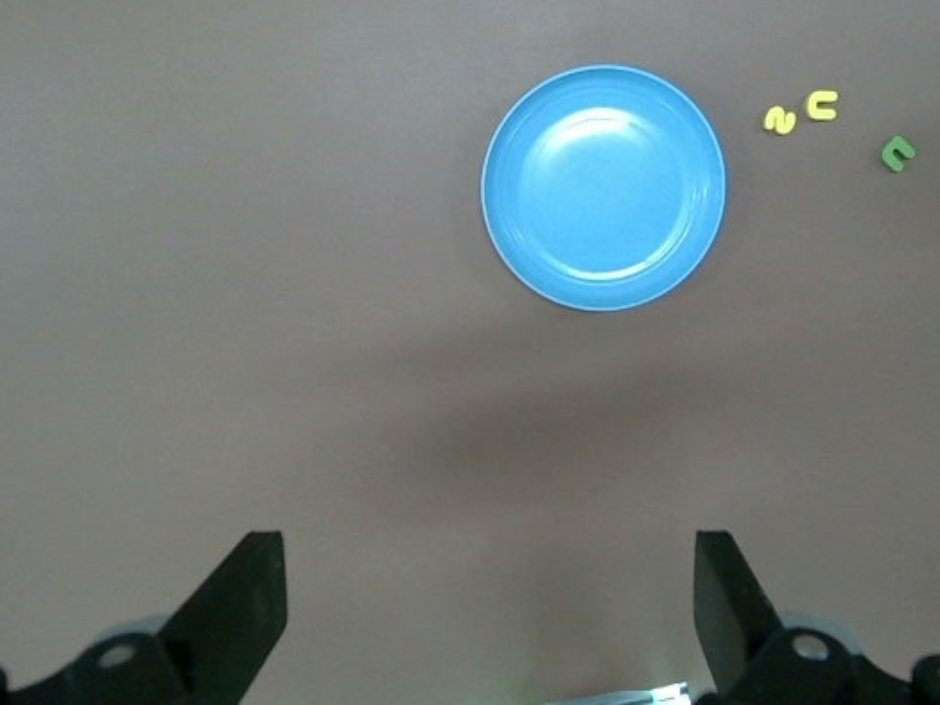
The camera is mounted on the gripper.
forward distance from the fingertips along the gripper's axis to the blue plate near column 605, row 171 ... 42.7 cm.
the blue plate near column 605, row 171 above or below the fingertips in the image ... Above.
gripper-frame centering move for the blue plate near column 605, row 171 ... Right 6.7 cm, up 11.7 cm.
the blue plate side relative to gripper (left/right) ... Right.
